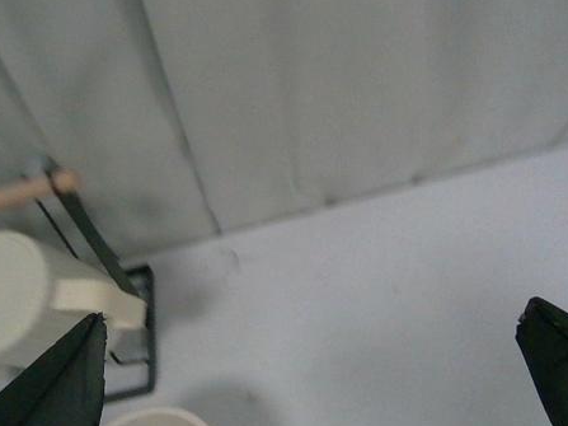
To be level with the cup at (13, 293), the gripper must still advance 16.4 cm.
Lining my fingers up with the cup at (13, 293) takes a sideways move of 15.4 cm left.
